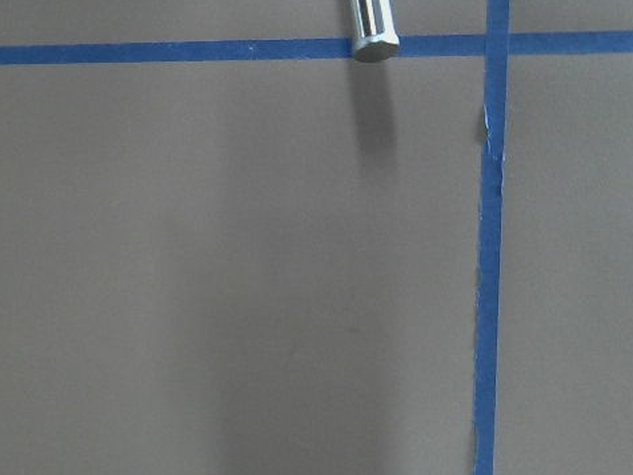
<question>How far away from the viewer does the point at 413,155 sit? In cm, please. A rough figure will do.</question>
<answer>~30 centimetres.</answer>
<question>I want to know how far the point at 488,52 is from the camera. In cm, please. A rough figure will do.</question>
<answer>~29 centimetres.</answer>
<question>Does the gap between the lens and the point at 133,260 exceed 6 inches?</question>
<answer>Yes.</answer>
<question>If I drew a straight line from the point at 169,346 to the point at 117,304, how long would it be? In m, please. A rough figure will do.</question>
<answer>~0.04 metres.</answer>
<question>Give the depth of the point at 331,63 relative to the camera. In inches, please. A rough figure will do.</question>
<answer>~12 inches.</answer>
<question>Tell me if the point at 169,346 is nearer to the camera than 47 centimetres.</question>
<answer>Yes.</answer>
